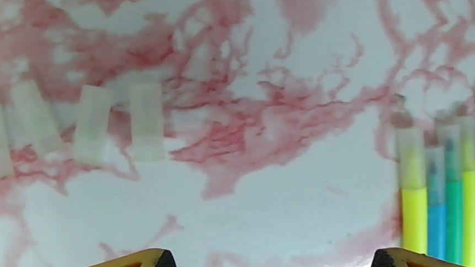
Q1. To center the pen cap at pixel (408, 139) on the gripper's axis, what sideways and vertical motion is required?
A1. right by 8.8 cm, then down by 3.9 cm

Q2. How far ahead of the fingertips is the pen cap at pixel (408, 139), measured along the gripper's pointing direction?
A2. 10.3 cm

